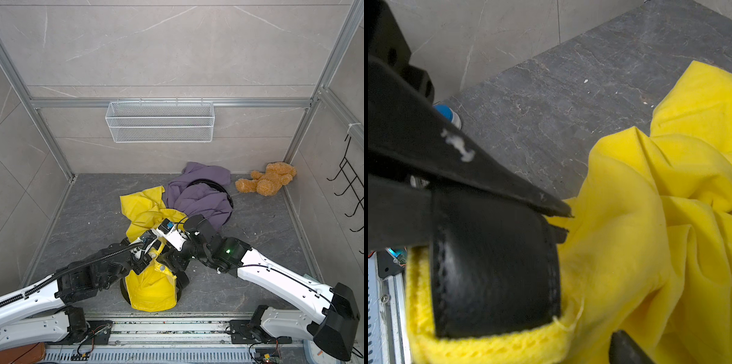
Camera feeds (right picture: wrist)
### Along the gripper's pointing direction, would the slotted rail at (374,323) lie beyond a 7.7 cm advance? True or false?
true

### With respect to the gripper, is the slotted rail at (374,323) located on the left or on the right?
left

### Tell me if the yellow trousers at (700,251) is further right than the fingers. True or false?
true

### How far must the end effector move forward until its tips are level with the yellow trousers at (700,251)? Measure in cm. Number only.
13.1

